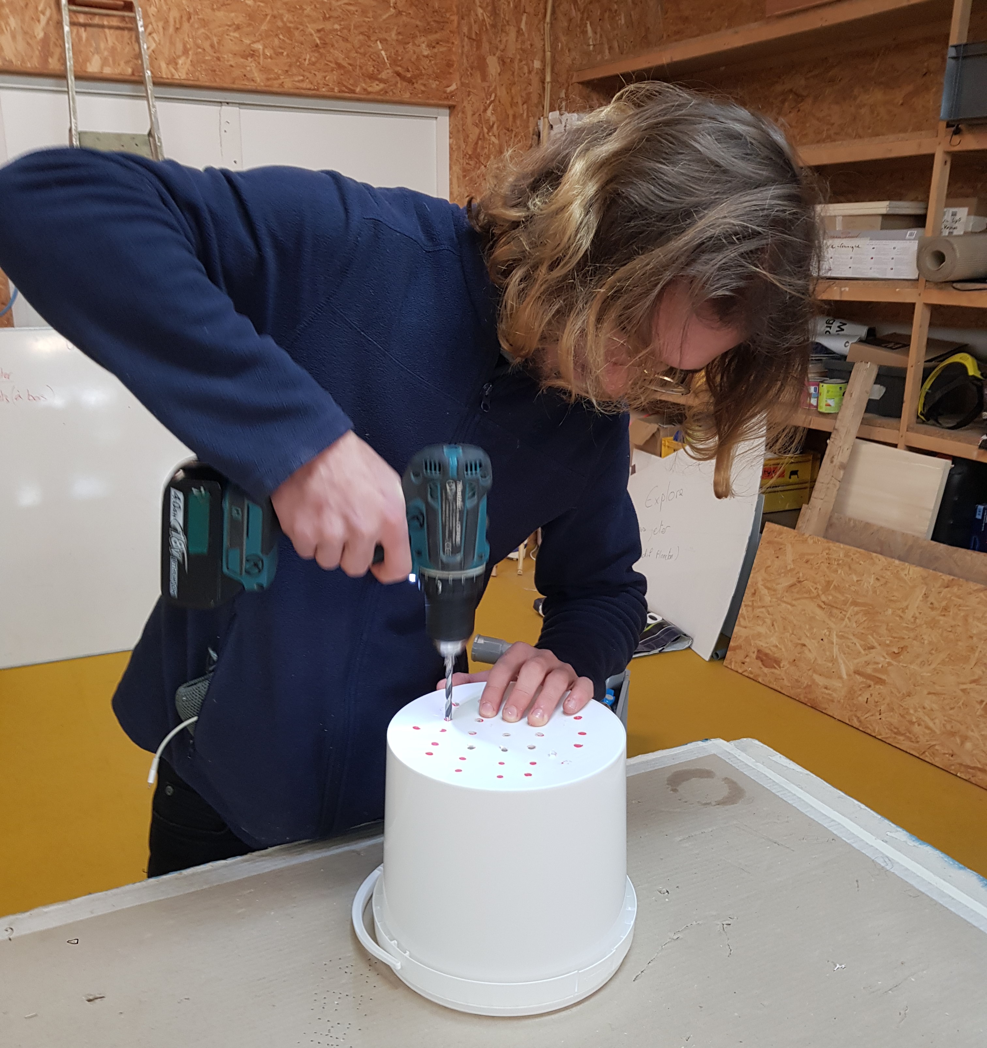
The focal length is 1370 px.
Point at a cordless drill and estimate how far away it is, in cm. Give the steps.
Location: (249, 532)
Opposite edges: (161, 539), (485, 542)
Size in the image = √((485 − 161)² + (542 − 539)²) = 324 px
Real size ≈ 25.0 cm
Depth = focal length × real size / size in the image = 1370 × 25.0 / 324 = 105.7 cm
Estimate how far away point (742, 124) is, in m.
1.059
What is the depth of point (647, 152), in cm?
104.1
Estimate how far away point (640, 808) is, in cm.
121.1
